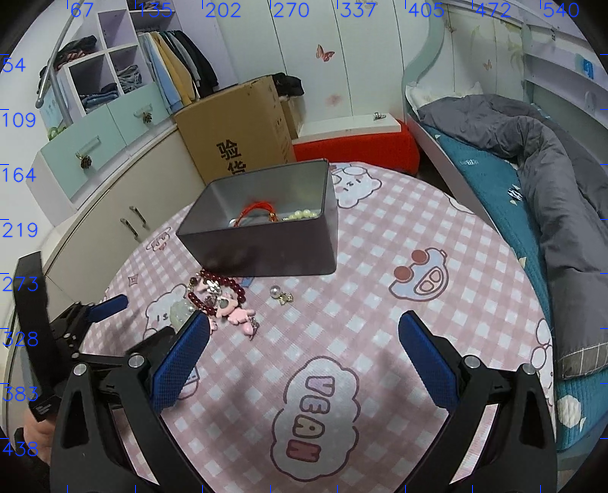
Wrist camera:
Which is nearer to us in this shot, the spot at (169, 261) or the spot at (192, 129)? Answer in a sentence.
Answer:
Of the spot at (169, 261) and the spot at (192, 129), the one in front from the camera's view is the spot at (169, 261).
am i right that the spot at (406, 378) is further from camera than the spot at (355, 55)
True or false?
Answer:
false
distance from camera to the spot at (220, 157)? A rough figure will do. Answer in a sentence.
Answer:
In camera coordinates, the spot at (220, 157) has a depth of 104cm.
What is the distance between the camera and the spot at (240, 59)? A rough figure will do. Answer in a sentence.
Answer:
From where the picture was taken, the spot at (240, 59) is about 118cm away.
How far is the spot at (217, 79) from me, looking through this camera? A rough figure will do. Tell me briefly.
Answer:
The spot at (217, 79) appears at a camera distance of 119cm.
